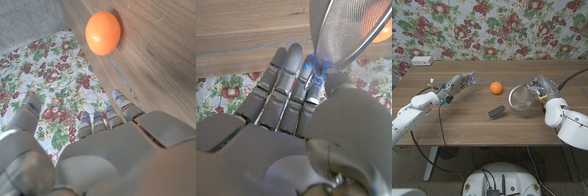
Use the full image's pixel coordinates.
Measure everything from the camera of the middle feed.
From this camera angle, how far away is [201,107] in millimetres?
691

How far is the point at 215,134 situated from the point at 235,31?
316 millimetres

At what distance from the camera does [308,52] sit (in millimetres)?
482

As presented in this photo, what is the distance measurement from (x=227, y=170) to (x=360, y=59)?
0.71 m

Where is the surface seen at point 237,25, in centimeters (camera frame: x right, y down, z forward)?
(-12.8, -15.2, 29.3)

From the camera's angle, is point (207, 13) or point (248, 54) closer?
point (207, 13)

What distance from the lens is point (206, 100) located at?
2.261 ft

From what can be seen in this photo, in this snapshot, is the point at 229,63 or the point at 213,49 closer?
the point at 213,49

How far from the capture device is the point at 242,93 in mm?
673

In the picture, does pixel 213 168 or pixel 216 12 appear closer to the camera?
pixel 213 168

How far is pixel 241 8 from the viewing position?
24.7 cm

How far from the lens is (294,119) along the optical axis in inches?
4.58

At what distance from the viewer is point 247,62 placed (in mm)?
514

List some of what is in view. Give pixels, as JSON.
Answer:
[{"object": "orange", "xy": [388, 25]}, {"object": "mesh", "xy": [353, 27]}]

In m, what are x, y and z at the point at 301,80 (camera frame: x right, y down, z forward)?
(0.008, -0.017, 0.131)

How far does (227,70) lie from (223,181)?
0.62m

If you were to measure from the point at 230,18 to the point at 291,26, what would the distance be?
133 millimetres

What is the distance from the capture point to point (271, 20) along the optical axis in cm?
28.6
